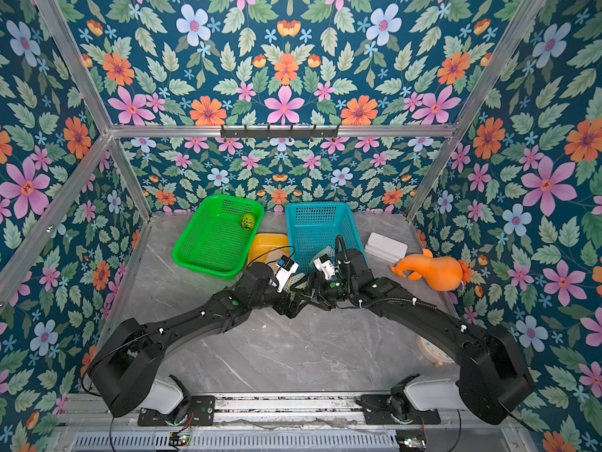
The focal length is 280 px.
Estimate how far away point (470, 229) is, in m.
0.919
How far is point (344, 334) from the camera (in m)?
0.892
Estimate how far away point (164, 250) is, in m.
1.110
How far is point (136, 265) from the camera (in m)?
1.083
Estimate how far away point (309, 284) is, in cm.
73.3
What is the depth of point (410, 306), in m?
0.547
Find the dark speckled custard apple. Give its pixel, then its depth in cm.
(247, 222), 111.1 cm
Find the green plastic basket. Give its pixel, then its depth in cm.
(215, 243), 111.7 cm
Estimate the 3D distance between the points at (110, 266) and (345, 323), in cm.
85.9
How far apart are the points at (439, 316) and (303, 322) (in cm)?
47.1
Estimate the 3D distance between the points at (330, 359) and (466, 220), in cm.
65.3
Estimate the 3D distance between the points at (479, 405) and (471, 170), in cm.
75.4
